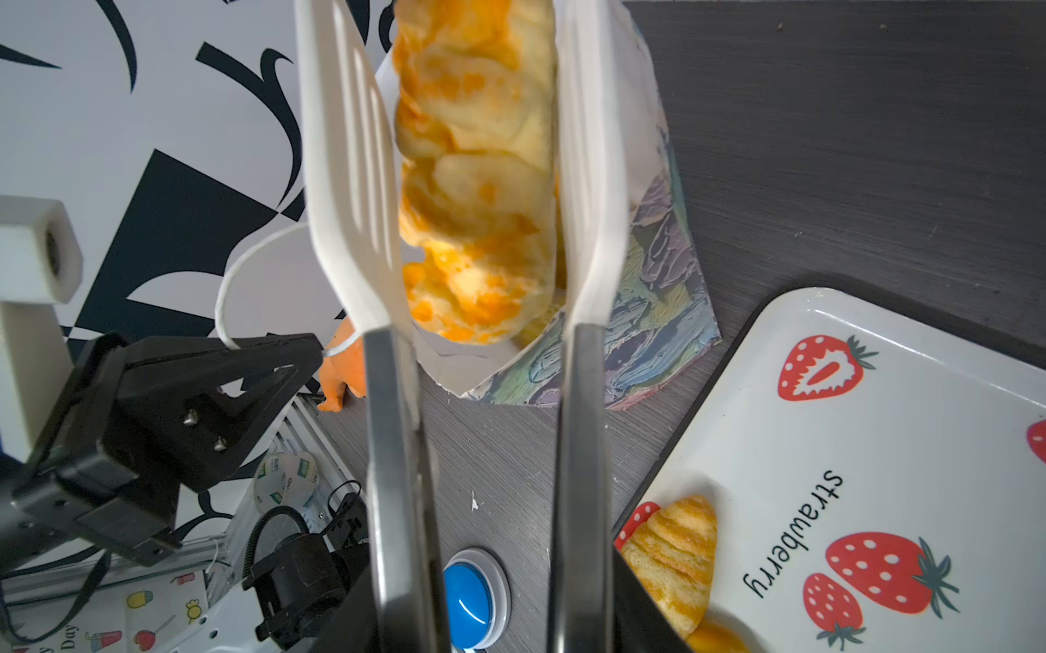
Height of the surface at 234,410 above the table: 29 cm
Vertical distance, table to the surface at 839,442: 0 cm
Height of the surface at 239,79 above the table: 25 cm
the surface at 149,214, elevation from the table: 27 cm
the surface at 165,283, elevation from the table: 23 cm
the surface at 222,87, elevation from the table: 26 cm
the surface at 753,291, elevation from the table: 0 cm
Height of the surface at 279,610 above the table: 14 cm
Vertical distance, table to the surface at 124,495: 33 cm
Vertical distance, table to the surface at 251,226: 17 cm
